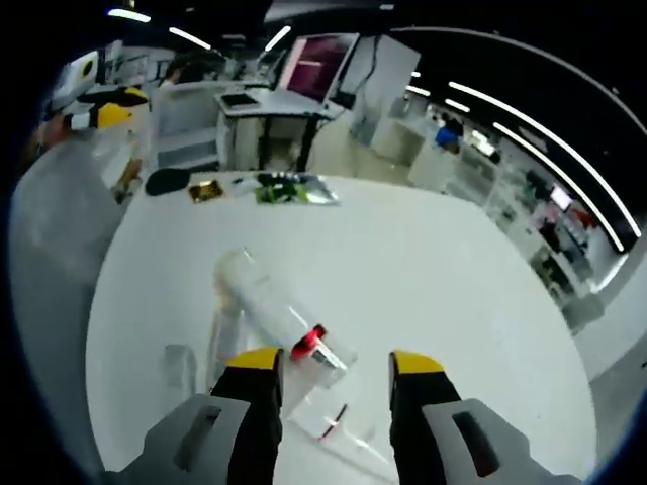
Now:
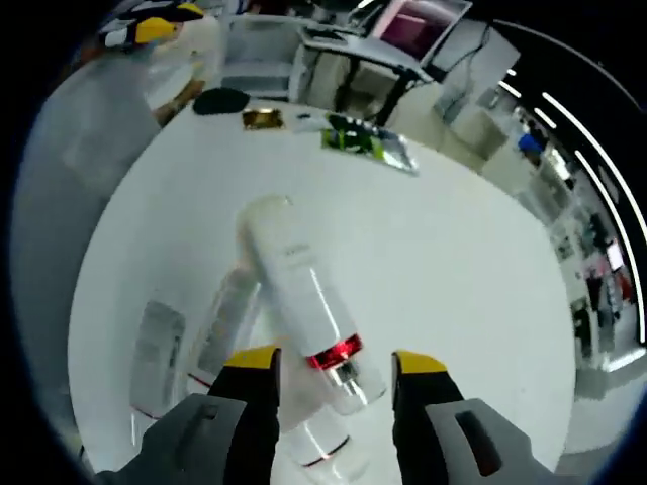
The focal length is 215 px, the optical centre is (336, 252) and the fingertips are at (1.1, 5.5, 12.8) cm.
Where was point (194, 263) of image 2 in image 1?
[187, 312]
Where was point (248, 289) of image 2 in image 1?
[235, 316]
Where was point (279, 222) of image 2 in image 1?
[245, 265]
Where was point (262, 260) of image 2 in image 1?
[239, 295]
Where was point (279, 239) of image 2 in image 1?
[248, 277]
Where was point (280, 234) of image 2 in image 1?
[248, 274]
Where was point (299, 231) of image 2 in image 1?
[260, 268]
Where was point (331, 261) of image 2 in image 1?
[289, 287]
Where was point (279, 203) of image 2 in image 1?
[241, 252]
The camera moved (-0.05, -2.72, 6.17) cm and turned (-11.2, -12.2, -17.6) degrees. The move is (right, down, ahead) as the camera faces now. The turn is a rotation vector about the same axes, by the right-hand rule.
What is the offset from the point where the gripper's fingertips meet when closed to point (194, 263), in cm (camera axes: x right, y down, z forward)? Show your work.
Same point in image 1: (187, 312)
Lens distortion: too large to triangulate
Depth by eye ≈ 15.3 cm
Right of the camera ≈ -12.0 cm
Down from the camera ≈ 0.9 cm
Offset = (right, down, depth) − fingertips = (-12.0, 0.9, 15.3) − (1.1, 5.5, 12.8) = (-13.1, -4.6, 2.5) cm
Is that point where the fingertips would close? no
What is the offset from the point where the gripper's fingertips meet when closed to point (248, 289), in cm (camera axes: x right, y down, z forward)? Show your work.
Same point in image 1: (235, 316)
Lens distortion: large, but it mostly cancels out here
Without the rotation = (235, 316) rotated by (11.2, 12.2, 17.6) degrees = (281, 246)
Shift in y = 246 − 289 = -43 px
Pixels from centre = 246 − 252 = -6 px
Depth = (focal length × move down − pixels from centre × move ahead) ÷ shift = (215 × (-2.72) − (-6) × 6.17) ÷ (-43) = (-584.8 − (-37.02)) ÷ (-43) = -547.78 ÷ (-43) = 12.7 cm
Right of the camera ≈ -5.6 cm
Down from the camera ≈ 2.4 cm
Offset = (right, down, depth) − fingertips = (-5.6, 2.4, 12.7) − (1.1, 5.5, 12.8) = (-6.7, -3.1, -0.1) cm
Is that point where the fingertips would close? no
